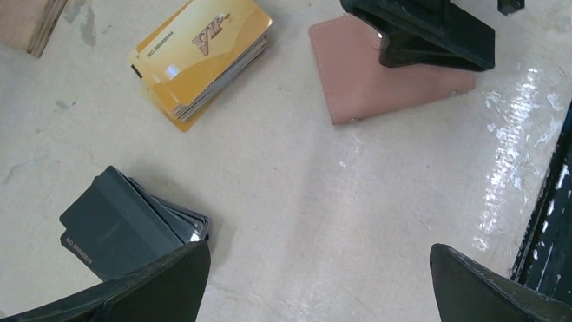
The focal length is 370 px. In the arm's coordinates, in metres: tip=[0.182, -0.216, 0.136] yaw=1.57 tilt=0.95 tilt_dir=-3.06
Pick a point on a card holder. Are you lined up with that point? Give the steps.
Card holder: at (369, 90)
Going straight down, the gripper lands at: (346, 239)
Error right in the picture ≈ 0.019 m
Error up in the picture ≈ 0.107 m
Picture right, in the arm's axes = (cos(yaw), sin(yaw)) = (cos(1.57), sin(1.57)) = (0.001, 1.000)
Picture up, in the arm's axes = (-sin(yaw), cos(yaw)) = (-1.000, 0.001)
Move = error right · picture right + error up · picture up = 0.019 · (0.001, 1.000) + 0.107 · (-1.000, 0.001) = (-0.107, 0.019) m
New position = tip + move = (0.182, -0.216) + (-0.107, 0.019) = (0.075, -0.197) m
Length of the move = √((-0.107)² + 0.019²) = 0.109 m
Lined up (within 0.02 m)? 0.109 ≥ 0.02, so no
